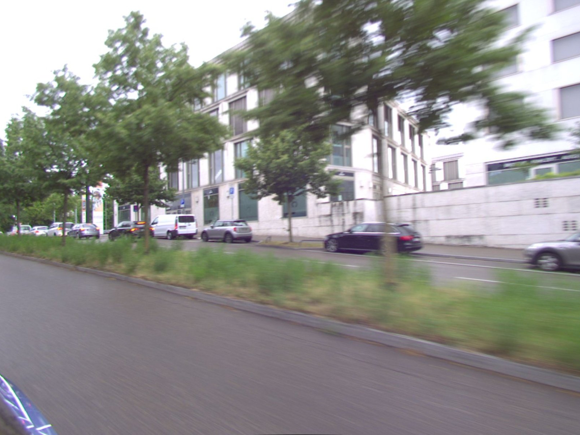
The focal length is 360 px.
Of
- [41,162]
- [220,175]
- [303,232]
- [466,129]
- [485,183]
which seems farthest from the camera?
[220,175]

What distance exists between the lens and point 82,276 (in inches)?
402

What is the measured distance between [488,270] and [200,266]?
351 inches

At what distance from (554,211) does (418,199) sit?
6.74 metres

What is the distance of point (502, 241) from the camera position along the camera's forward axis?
60.1 ft

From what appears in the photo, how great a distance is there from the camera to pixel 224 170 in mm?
35309

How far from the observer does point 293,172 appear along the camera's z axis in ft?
62.3

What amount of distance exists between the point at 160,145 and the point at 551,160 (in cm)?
2161

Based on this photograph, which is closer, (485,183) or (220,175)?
(485,183)

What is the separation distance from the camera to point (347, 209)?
81.6ft

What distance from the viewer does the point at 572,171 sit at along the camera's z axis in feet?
55.8

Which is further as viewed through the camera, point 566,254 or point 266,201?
point 266,201

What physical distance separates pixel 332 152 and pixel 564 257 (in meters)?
10.9

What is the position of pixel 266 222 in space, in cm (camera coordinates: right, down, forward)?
(-191, 43, 3046)

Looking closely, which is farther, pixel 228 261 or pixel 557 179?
pixel 557 179

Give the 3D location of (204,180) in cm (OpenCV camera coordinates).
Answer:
(-860, -363, 3694)

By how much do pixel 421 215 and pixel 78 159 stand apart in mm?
18112

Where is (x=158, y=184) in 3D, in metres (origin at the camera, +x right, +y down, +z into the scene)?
(-11.43, -2.81, 31.88)

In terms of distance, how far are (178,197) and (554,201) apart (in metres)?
28.5

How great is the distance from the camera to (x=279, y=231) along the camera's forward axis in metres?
29.4

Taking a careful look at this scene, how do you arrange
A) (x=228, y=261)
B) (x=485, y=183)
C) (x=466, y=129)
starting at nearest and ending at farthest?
(x=466, y=129) < (x=228, y=261) < (x=485, y=183)

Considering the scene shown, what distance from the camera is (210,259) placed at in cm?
891

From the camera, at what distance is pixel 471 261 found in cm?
1350
